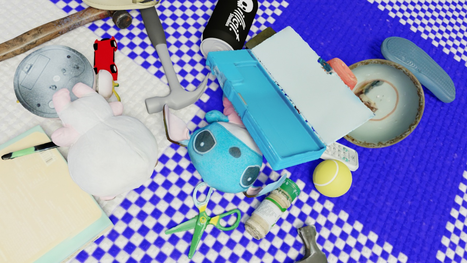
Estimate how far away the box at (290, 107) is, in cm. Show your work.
Edges: (241, 49), (313, 160)
Actual span parallel to the image plane: about 21.6 cm
Span in pixels = sqrt((313 - 241)^2 + (160 - 49)^2) = 132 px
Focal length: about 330 px
Distance from the camera = focal length * actual span / span in pixels = 330 * 21.6 / 132 = 54.0 cm
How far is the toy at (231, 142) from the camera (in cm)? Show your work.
Edges: (163, 107), (284, 180)
Actual span parallel to the image plane: about 23.6 cm
Span in pixels = sqrt((284 - 163)^2 + (180 - 107)^2) = 141 px
Distance from the camera = focal length * actual span / span in pixels = 330 * 23.6 / 141 = 55.2 cm
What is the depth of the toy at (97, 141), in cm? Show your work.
Edges: (54, 93), (144, 183)
Actual span parallel to the image plane: about 18.7 cm
Span in pixels = sqrt((144 - 54)^2 + (183 - 93)^2) = 127 px
Distance from the camera = focal length * actual span / span in pixels = 330 * 18.7 / 127 = 48.6 cm
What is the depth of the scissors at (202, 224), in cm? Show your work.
Edges: (230, 210), (190, 258)
Actual span parallel to the image plane: about 10.1 cm
Span in pixels = sqrt((230 - 190)^2 + (258 - 210)^2) = 62 px
Distance from the camera = focal length * actual span / span in pixels = 330 * 10.1 / 62 = 53.8 cm
